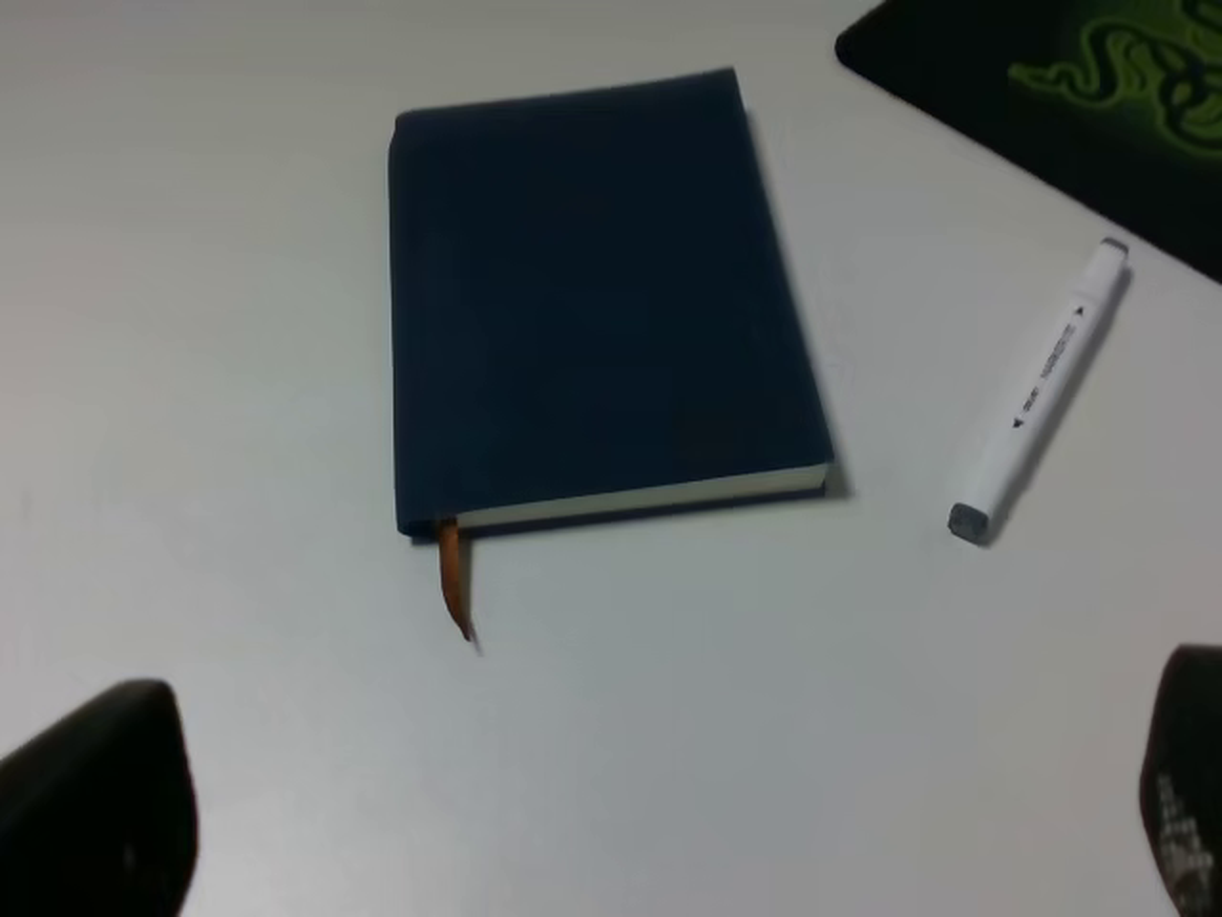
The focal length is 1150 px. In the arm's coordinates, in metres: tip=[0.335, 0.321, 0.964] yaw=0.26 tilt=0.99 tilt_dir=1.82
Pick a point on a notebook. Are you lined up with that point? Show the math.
Notebook: at (583, 308)
Where the gripper would land if it went straight down: below the image
Error right in the image ≈ -0.013 m
Error up in the image ≈ 0.256 m
Image right, in the arm's axes = (cos(yaw), sin(yaw)) = (cos(0.26), sin(0.26)) = (0.966, 0.257)
Image up, in the arm's axes = (-sin(yaw), cos(yaw)) = (-0.257, 0.966)
Move = error right * image right + error up * image up = -0.013 * (0.966, 0.257) + 0.256 * (-0.257, 0.966) = (-0.078, 0.244) m
Goal = tip + move = (0.335, 0.321) + (-0.078, 0.244) = (0.257, 0.565) m
Distance to move = sqrt((-0.078)^2 + 0.244^2) = 0.256 m
Lined up (within 0.02 m)? 0.256 >= 0.02, so no
